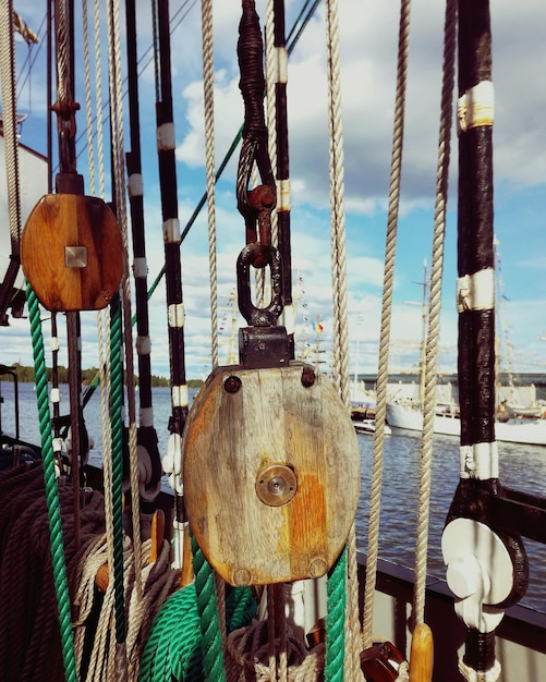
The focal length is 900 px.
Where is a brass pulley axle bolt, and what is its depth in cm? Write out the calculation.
Position in the image: (276, 485)
Opposite edges: (264, 503), (289, 466)
Size in the image = √((289 - 264)² + (503 - 466)²) = 45 px
Physical size ≈ 5.2 cm
Depth = focal length · physical size / size in the image = 900 · 5.2 / 45 = 104.0 cm
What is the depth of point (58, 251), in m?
1.46
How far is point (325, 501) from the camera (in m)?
1.07
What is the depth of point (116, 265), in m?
1.51
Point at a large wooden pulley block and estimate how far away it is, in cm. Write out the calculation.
Position in the image: (269, 473)
Opposite edges: (265, 370), (274, 582)
Size in the image = √((274 - 265)² + (582 - 370)²) = 212 px
Physical size ≈ 24.8 cm
Depth = focal length · physical size / size in the image = 900 · 24.8 / 212 = 105.3 cm
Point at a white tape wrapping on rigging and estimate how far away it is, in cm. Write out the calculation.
Position in the image: (476, 107)
Opposite edges: (462, 132), (489, 81)
Size in the image = √((489 - 462)² + (132 - 81)²) = 58 px
Physical size ≈ 9.0 cm
Depth = focal length · physical size / size in the image = 900 · 9.0 / 58 = 139.7 cm
